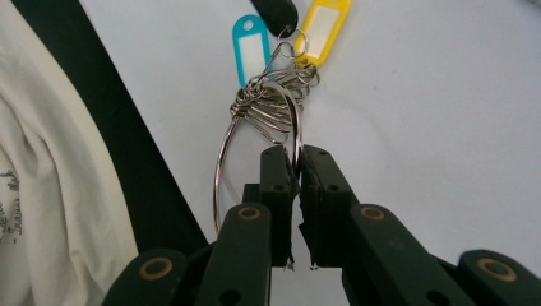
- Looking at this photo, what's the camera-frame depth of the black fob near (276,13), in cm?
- Approximately 16.0cm.
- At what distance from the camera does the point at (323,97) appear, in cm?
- Its depth is about 16.6cm.
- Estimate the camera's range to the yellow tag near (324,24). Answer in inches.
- Close to 6.2in.
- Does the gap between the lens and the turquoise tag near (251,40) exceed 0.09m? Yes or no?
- Yes.
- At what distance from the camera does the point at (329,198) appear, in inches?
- 3.1in from the camera.
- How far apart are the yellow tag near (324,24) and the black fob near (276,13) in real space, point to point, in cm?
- ~2.9cm
